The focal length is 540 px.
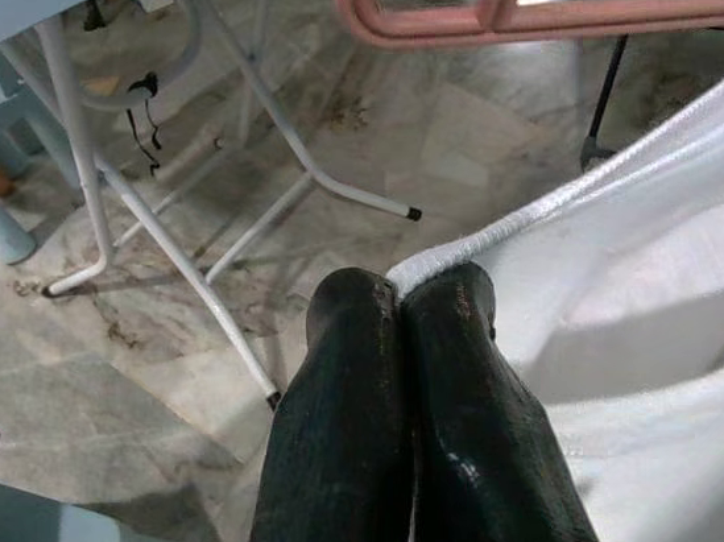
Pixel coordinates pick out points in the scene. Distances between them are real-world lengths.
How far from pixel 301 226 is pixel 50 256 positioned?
518mm

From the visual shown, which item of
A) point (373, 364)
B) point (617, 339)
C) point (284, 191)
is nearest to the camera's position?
point (373, 364)

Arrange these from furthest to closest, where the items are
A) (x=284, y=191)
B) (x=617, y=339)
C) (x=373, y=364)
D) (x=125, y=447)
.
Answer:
(x=284, y=191) > (x=125, y=447) > (x=617, y=339) > (x=373, y=364)

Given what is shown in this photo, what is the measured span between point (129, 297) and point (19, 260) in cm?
27.9

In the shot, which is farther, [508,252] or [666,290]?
[666,290]

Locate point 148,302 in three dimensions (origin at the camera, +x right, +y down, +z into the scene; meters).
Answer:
(-0.397, 0.059, 1.003)

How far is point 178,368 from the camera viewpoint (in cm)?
91.1

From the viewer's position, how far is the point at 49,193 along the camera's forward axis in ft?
4.062

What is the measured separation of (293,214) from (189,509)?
1.927 feet

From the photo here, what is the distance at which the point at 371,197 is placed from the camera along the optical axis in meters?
1.046

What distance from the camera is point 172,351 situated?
0.932m

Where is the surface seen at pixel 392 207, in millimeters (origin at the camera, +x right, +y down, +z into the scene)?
(60, -124, 1054)

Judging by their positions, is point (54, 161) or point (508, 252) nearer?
point (508, 252)

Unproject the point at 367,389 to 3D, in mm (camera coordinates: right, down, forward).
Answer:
(1, 14, 63)

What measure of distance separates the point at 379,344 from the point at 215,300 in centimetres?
82.1

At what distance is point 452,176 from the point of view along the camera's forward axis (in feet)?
3.807

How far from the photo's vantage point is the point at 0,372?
0.926 meters

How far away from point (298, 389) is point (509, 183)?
1.127 meters

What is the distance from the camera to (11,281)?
3.476 ft

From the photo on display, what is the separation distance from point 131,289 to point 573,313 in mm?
1031

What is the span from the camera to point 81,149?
2.203 feet

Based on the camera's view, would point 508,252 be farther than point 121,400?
No

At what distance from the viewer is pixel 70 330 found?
0.974 metres
